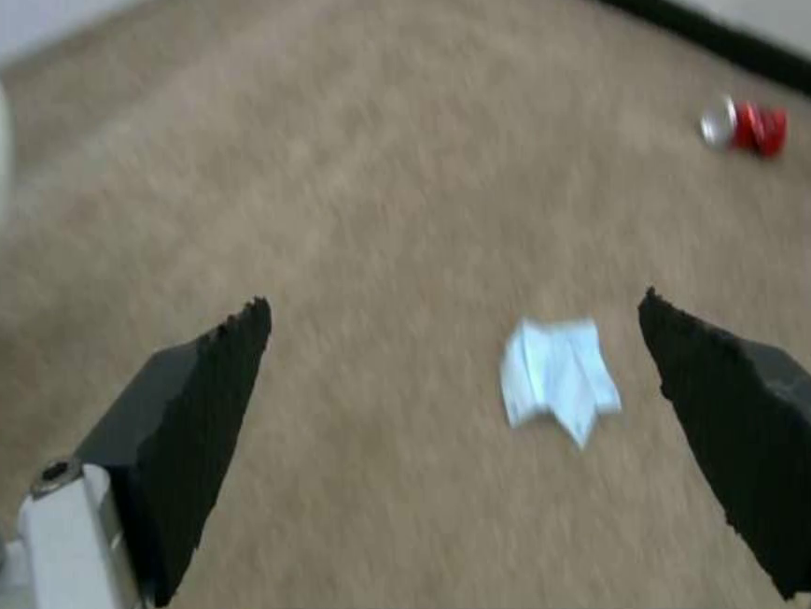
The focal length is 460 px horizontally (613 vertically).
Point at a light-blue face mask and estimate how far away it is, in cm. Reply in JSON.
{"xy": [560, 376], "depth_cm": 46.3}
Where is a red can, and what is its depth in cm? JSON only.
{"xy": [747, 129], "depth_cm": 73.1}
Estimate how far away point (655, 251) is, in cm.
60.3
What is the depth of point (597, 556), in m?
0.393
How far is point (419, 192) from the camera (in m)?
0.596
